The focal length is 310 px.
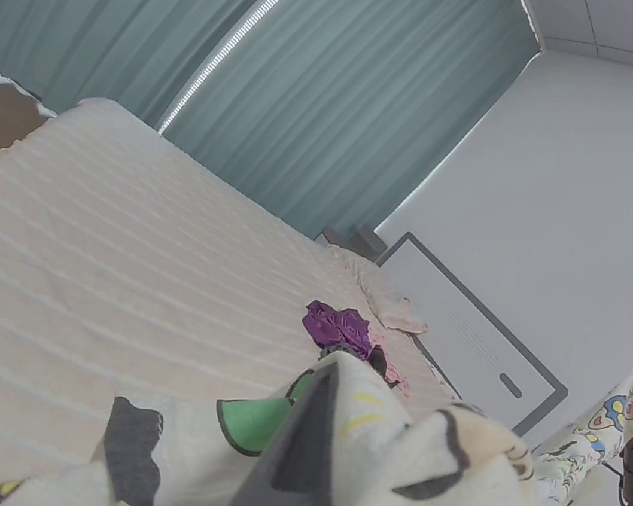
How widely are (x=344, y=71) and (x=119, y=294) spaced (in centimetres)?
174.1

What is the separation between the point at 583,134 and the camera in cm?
148.8

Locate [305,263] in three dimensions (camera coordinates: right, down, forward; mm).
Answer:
(-54, 51, 1515)

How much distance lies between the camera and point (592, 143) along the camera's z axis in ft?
4.69

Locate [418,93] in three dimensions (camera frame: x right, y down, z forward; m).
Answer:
(0.708, -1.110, 1.906)

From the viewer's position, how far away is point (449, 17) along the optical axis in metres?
1.61

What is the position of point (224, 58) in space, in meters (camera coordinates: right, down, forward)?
(-0.526, -1.042, 1.456)

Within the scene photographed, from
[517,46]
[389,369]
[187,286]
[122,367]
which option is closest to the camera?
[122,367]

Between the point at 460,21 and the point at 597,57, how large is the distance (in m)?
1.17

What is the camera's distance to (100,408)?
1.233ft

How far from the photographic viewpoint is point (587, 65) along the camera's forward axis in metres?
1.58

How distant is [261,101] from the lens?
1.67m

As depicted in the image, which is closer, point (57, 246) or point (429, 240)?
point (57, 246)

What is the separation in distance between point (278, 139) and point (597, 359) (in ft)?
6.93

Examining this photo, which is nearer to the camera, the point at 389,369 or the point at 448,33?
the point at 389,369

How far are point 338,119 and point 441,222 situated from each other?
3.286 ft

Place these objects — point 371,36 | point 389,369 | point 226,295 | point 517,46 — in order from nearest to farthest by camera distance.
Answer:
point 226,295, point 389,369, point 371,36, point 517,46

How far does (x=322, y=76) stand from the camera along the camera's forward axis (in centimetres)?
167.7

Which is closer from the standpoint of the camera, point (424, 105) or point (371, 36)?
point (371, 36)

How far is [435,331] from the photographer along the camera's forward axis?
174.0 cm

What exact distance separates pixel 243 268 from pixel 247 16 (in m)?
1.31

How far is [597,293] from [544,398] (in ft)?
1.90

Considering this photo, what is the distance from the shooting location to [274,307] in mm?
986
